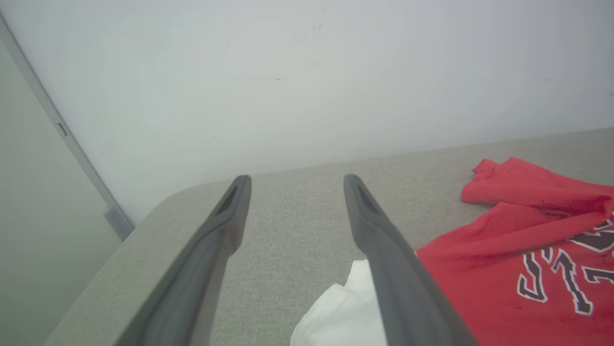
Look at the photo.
The pale wall at column 288, row 72 and the surface at column 274, row 70 sit about 3.3 centimeters from each other.
Depth-wise, of the surface at column 259, row 231 and the pale wall at column 288, row 72, the nearer is the surface at column 259, row 231.
The depth of the surface at column 75, row 36 is 51.6 centimeters.
Of the surface at column 331, row 159 and the surface at column 298, row 302, the one sitting further away is the surface at column 331, row 159.
Judging by eye, the surface at column 68, row 54 is 53.5 centimeters from the camera.
Relative to the camera, the surface at column 308, row 118 sits at a depth of 60.7 centimeters.
The camera sees the surface at column 274, row 70 at a depth of 55.2 centimeters.
A string stretched from the surface at column 308, row 118 to the surface at column 68, row 54 would measure 60.9 centimeters.
